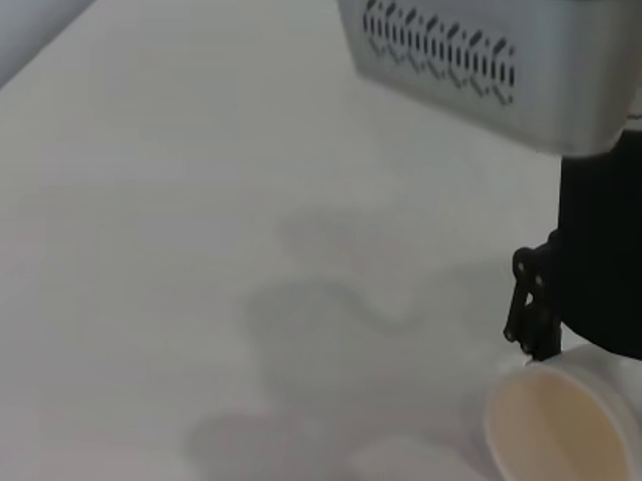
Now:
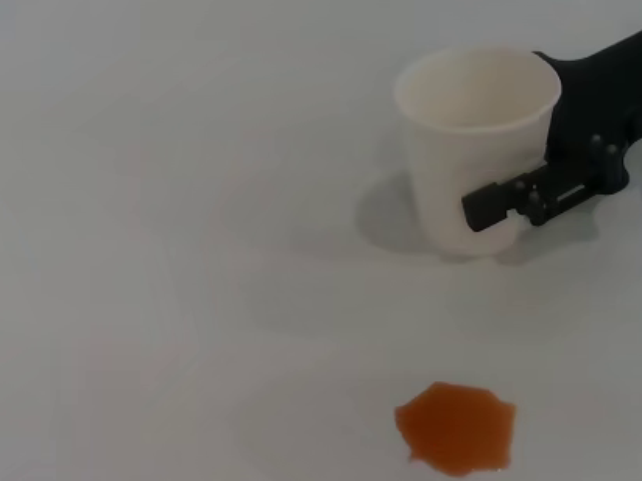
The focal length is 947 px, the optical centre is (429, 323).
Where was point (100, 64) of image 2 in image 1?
[99, 173]
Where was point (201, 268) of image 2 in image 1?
[203, 381]
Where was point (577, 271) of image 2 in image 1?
hidden
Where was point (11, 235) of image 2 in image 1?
[7, 344]
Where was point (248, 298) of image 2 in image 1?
[252, 412]
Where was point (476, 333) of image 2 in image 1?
[483, 453]
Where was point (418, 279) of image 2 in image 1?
[423, 395]
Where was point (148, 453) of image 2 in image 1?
out of view
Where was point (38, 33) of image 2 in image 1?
[36, 140]
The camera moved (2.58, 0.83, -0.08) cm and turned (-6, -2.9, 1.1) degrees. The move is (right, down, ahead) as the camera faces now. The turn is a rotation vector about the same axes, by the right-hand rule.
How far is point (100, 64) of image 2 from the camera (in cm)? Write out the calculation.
In image 1: (99, 173)
Lens distortion: small
Corrected for the turn = (99, 173) rotated by (6, 2.9, -1.1) degrees = (142, 79)
Parallax in x = 142 - 100 = 42 px
Pixels from centre = 142 - 429 = -287 px
Depth = (focal length * move right - pixels from centre * move ahead) / parallax = (947 * 2.58 - (-287) * (-0.08)) / 42 = (2443.26 - 22.96) / 42 = 2420.3 / 42 = 57.6 cm
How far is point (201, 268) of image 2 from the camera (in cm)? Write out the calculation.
In image 1: (203, 381)
Lens distortion: small
Corrected for the turn = (203, 381) rotated by (6, 2.9, -1.1) degrees = (254, 285)
Parallax in x = 254 - 201 = 53 px
Pixels from centre = 254 - 429 = -175 px
Depth = (focal length * move right - pixels from centre * move ahead) / parallax = (947 * 2.58 - (-175) * (-0.08)) / 53 = (2443.26 - 14) / 53 = 2429.26 / 53 = 45.8 cm
